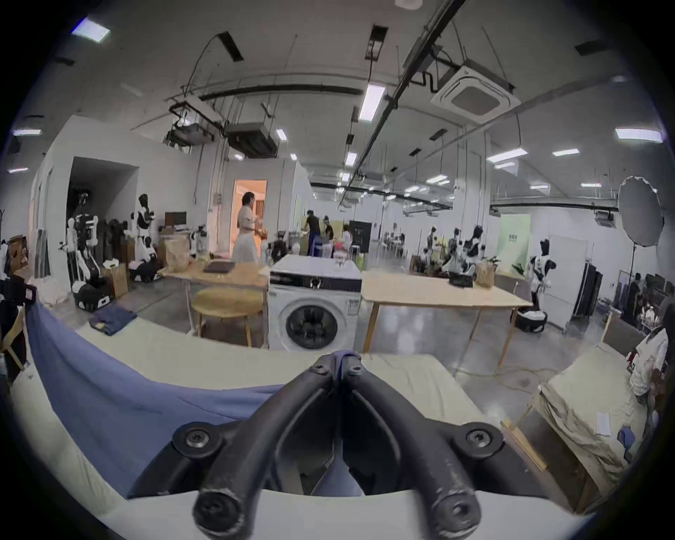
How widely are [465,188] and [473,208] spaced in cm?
65.5

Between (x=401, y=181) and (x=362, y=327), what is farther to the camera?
(x=401, y=181)

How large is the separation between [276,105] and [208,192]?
11.759 feet

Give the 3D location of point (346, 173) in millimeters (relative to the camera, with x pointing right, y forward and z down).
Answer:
(413, 8408, -4372)

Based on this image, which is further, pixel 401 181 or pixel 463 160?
pixel 401 181

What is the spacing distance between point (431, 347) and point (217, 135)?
7.192 metres

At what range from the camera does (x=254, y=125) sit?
3.822 meters

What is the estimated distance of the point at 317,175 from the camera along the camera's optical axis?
853.4 cm

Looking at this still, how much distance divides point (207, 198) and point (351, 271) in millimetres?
5641

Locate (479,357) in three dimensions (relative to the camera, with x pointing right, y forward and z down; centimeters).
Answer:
(160.4, 174.5, 97.9)

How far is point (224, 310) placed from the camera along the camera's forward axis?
1.415 meters

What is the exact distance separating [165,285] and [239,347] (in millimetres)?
3048

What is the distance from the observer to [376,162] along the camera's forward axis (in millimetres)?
8354

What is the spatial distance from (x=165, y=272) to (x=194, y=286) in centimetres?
203.4

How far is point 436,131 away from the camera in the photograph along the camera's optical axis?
5.586 meters

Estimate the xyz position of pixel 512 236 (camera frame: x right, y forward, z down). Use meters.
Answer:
(4.001, 3.379, -0.772)

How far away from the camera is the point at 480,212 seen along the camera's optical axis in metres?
5.117

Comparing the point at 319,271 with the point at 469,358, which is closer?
the point at 319,271

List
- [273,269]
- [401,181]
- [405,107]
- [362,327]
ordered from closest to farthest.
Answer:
[273,269] → [362,327] → [405,107] → [401,181]

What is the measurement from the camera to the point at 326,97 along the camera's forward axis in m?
4.623

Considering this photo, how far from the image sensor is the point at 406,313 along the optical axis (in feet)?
9.832

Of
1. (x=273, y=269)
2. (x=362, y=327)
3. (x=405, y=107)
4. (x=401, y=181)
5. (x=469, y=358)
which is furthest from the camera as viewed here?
(x=401, y=181)

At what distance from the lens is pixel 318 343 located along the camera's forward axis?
4.330ft
